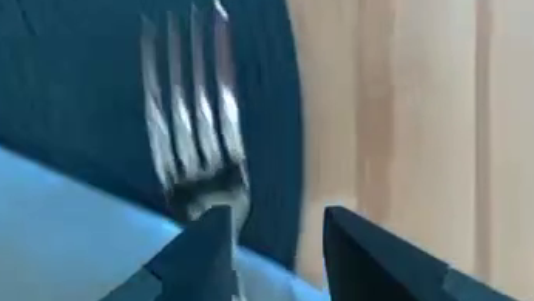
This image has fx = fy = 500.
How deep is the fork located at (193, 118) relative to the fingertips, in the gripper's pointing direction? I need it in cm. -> around 4.9 centimeters
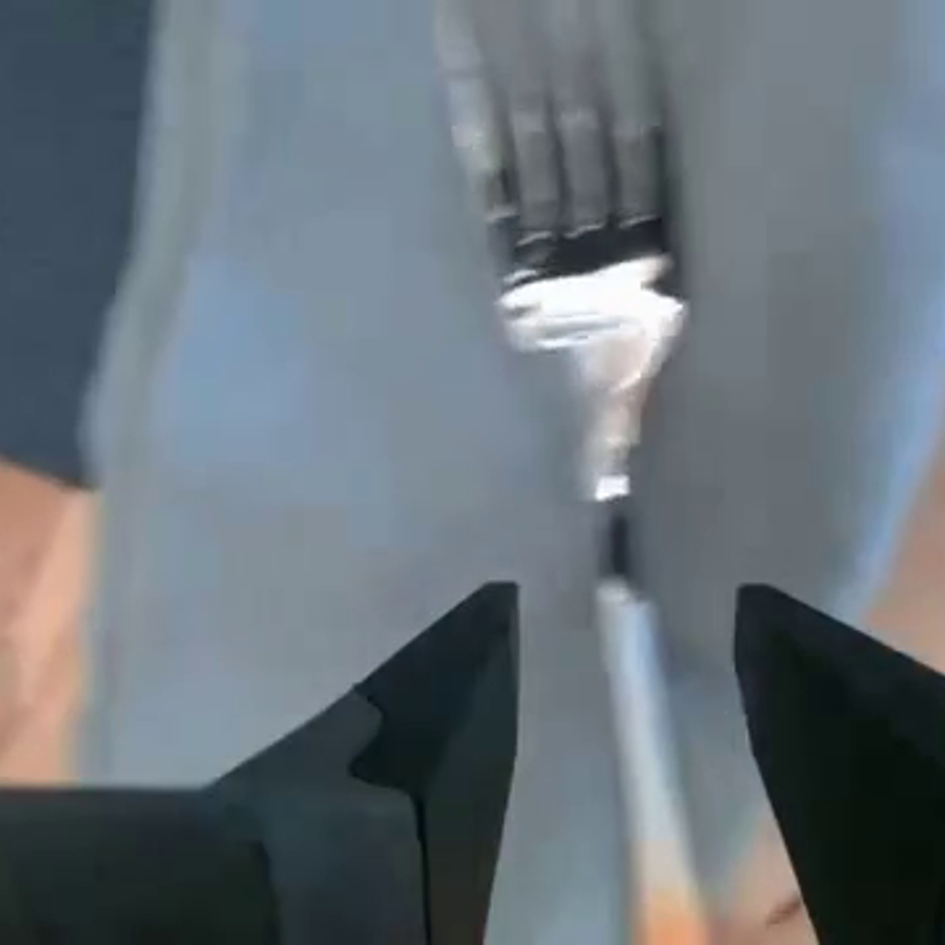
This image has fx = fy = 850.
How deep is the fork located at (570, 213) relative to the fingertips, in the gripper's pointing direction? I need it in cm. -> around 3.8 centimeters
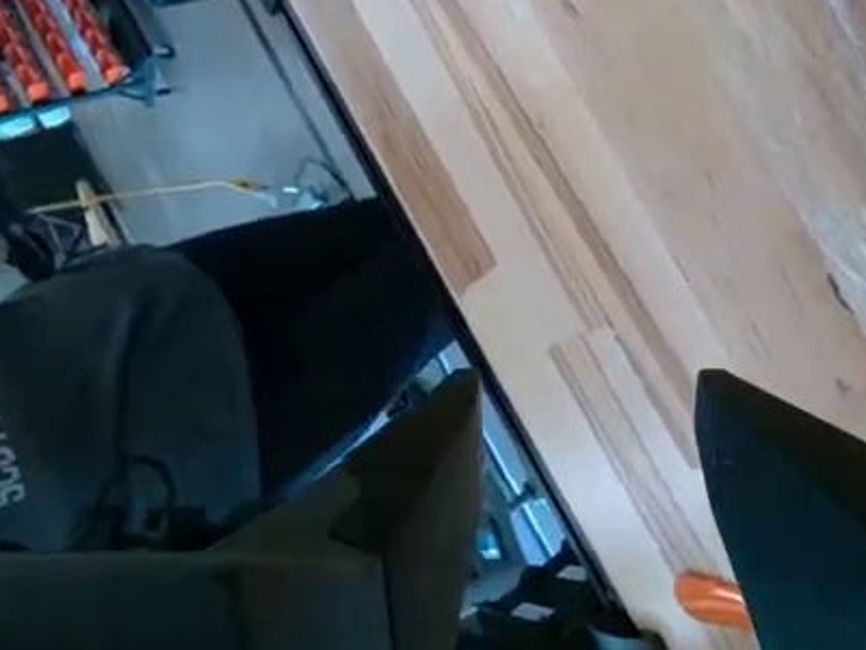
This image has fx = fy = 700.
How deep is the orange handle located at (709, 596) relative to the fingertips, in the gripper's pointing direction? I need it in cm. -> around 10.1 centimeters
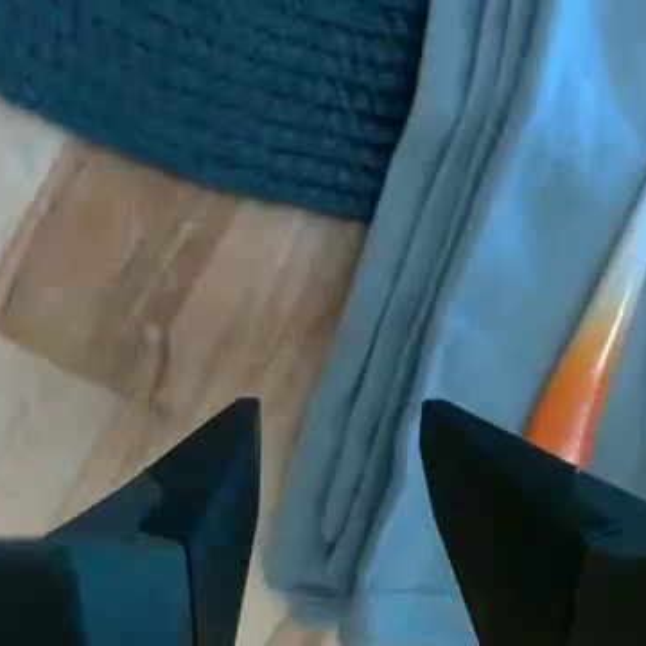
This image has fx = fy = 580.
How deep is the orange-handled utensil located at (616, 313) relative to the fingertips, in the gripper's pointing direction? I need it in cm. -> around 2.6 centimeters
